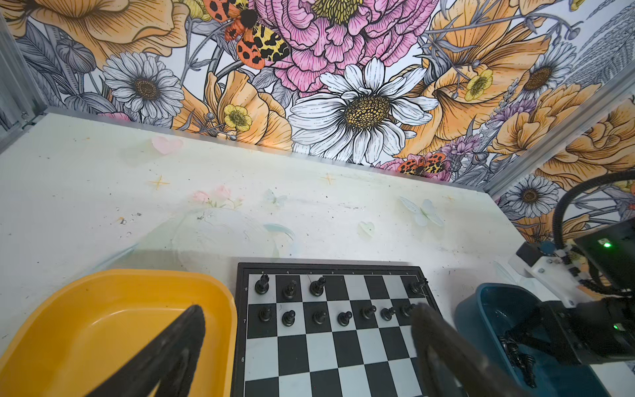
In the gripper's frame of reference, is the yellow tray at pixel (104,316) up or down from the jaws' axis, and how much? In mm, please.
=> 130 mm down
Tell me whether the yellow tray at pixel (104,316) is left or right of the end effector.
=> left
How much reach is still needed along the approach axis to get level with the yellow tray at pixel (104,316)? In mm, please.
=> 97 mm
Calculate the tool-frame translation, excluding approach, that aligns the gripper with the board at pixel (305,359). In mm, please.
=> 3 mm left; 193 mm down
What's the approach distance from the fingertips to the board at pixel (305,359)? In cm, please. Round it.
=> 9 cm
